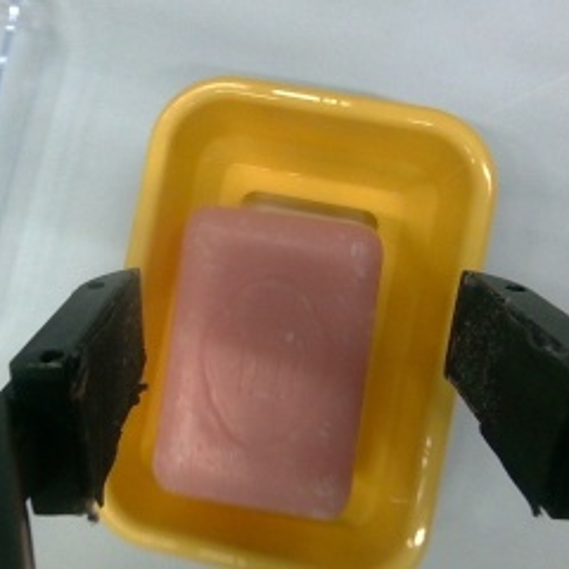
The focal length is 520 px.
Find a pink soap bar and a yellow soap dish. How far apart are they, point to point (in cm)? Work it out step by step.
Pink soap bar: at (278, 269), depth ≈ 13.1 cm
Yellow soap dish: at (259, 141), depth ≈ 15.4 cm
Offset across the image ≈ 3.9 cm
Depth offset = 15.4 − 13.1 = 2.3 cm
Total distance = √(offset across the image² + depth offset²) = √(3.9² + 2.3²) = 4.5 cm
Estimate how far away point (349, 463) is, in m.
0.130
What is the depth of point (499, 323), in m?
0.087
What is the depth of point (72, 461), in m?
0.072
